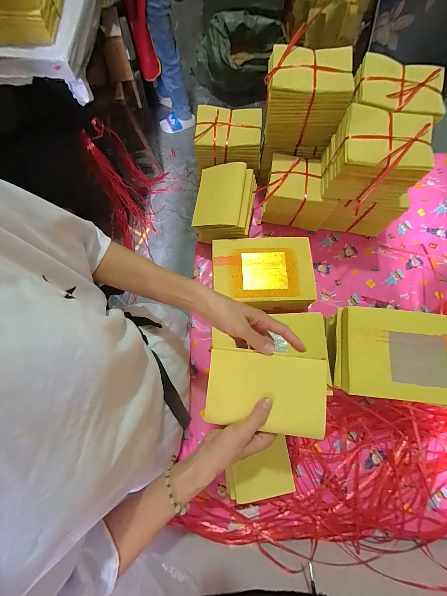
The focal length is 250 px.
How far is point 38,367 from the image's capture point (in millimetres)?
178

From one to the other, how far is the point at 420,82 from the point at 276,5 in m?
1.510

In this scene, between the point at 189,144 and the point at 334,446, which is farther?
the point at 189,144

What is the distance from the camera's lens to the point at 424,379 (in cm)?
42.8

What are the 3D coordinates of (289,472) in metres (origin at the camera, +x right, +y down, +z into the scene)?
(0.126, 0.332, 0.469)

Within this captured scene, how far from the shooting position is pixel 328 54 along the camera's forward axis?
48.5cm

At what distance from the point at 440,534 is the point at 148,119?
217.7cm

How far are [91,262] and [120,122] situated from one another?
1449 mm

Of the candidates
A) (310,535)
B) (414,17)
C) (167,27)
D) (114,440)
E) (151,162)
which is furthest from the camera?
(151,162)

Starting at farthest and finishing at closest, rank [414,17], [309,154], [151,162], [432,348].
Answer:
1. [151,162]
2. [414,17]
3. [309,154]
4. [432,348]

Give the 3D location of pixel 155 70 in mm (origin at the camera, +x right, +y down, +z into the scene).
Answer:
(-366, -1229, 1334)

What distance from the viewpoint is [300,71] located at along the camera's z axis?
47.3 centimetres

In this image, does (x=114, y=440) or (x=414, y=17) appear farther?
(x=414, y=17)

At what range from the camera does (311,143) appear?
22.67 inches

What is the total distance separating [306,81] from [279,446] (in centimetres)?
72.0

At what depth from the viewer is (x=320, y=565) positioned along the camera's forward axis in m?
0.442

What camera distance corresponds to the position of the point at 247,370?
0.345 meters

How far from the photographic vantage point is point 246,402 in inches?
13.26

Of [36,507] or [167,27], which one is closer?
[36,507]

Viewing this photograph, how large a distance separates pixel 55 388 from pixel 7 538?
0.282 ft

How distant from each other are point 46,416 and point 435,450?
75.4cm

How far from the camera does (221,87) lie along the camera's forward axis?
5.388 ft

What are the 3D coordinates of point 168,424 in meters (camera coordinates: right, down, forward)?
(-0.093, 0.215, 0.424)
